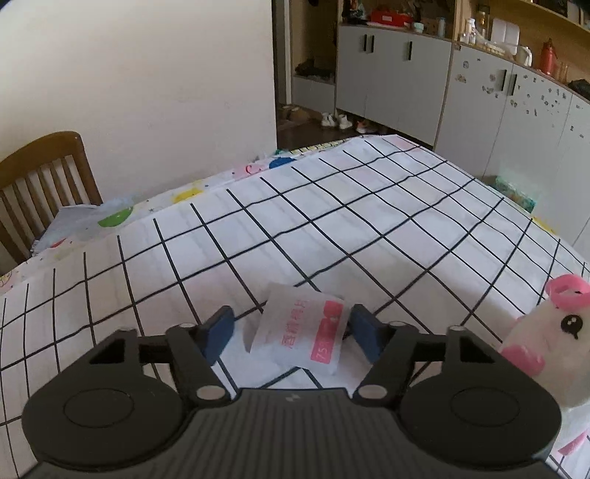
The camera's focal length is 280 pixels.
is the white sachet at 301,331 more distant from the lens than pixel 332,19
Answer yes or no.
no
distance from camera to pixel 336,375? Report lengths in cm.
The camera is 13.7 cm from pixel 336,375.
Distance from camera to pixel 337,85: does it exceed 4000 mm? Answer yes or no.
no
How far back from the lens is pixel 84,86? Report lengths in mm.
Pixel 84,86 sits about 534 mm away.
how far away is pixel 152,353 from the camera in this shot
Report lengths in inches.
About 3.0 in.
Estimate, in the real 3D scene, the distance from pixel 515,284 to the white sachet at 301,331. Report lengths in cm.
approx 18.3 cm
